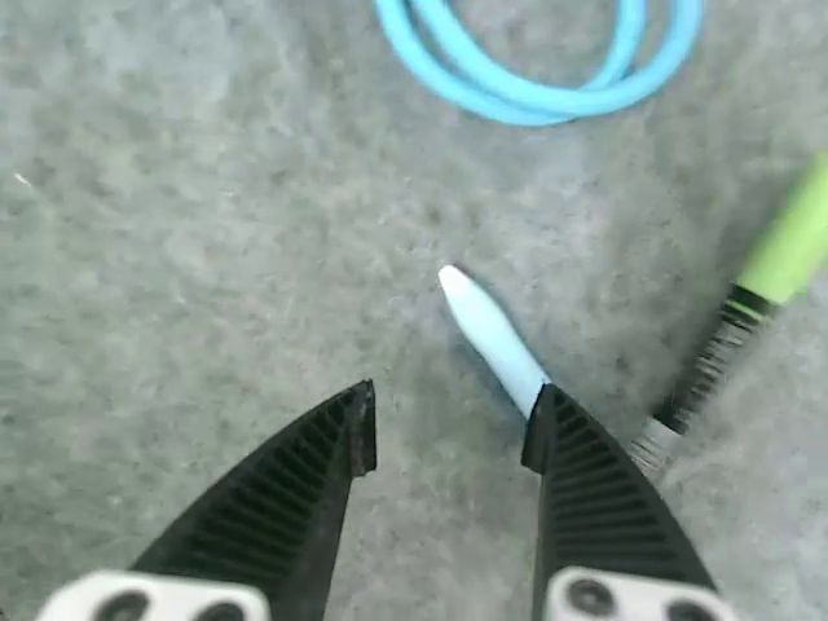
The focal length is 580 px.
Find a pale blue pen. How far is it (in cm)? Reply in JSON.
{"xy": [484, 324], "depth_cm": 15.3}
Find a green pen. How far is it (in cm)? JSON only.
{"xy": [780, 268], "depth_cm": 14.5}
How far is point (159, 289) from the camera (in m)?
0.14
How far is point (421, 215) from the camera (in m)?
0.14
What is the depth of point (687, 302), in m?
0.16
